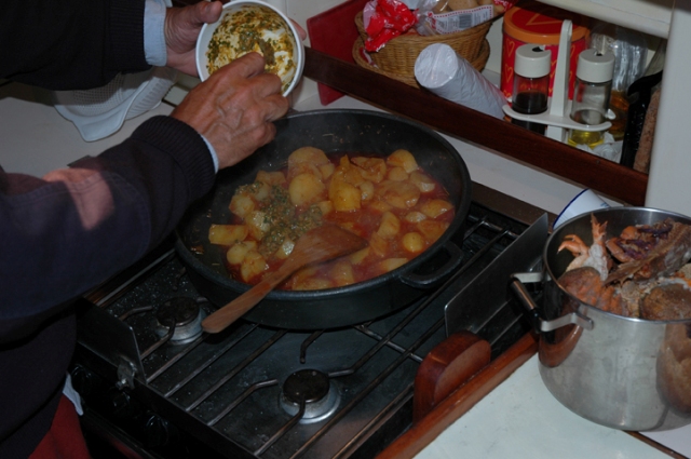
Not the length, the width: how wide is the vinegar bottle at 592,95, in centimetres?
Around 5.3 cm, I'd say.
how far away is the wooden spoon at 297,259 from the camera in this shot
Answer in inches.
The wooden spoon at 297,259 sits about 61.1 in away.
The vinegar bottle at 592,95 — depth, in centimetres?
That's 175.1 cm.
